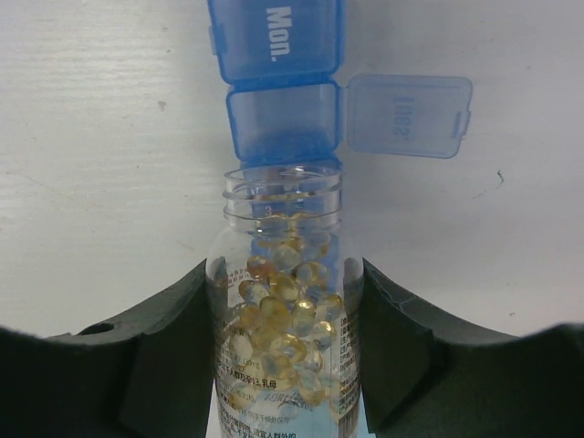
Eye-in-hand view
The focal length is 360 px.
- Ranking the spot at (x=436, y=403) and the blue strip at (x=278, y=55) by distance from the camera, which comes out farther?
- The blue strip at (x=278, y=55).
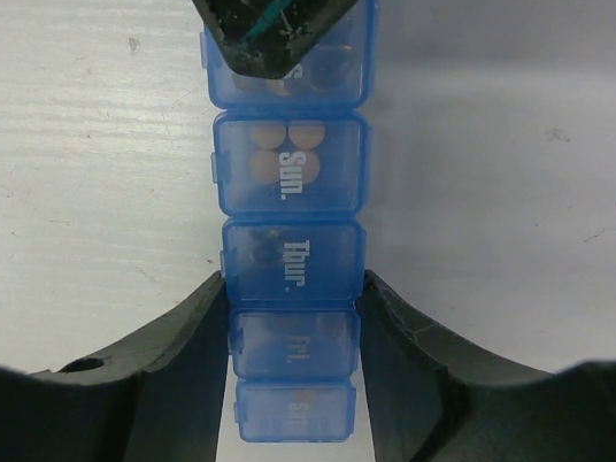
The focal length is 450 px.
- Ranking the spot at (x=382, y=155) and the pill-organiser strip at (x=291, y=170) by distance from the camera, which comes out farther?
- The spot at (x=382, y=155).
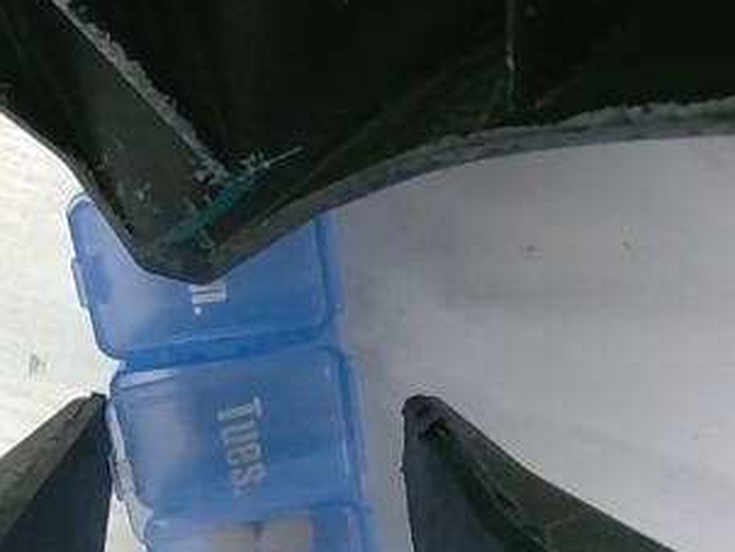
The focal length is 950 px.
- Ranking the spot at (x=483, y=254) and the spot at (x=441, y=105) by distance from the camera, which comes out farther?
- The spot at (x=483, y=254).
